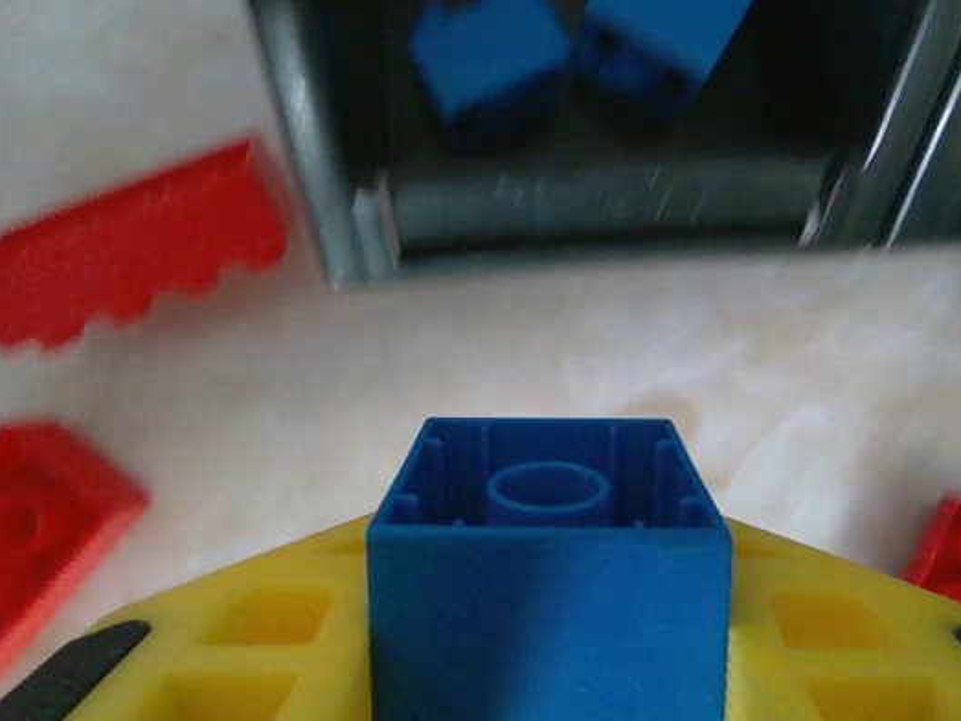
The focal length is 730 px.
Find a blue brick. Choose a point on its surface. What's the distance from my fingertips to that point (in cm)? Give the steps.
Where the fingertips would meet: pixel (548, 549), depth ~ 9.4 cm
Blue brick: pixel (548, 556), depth ~ 6.2 cm
Ahead = object depth - fingertip depth = 6.2 - 9.4 = -3.2 cm
Right of the fingertips ~ 0.0 cm
Down from the fingertips ~ -1.1 cm
Total distance = sqrt(ahead**2 + right**2 + down**2) = sqrt((-3.2)**2 + 0.0**2 + (-1.1)**2) = 3.4 cm
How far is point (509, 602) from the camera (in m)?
0.063
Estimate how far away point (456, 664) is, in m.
0.064
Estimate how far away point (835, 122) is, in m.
0.156
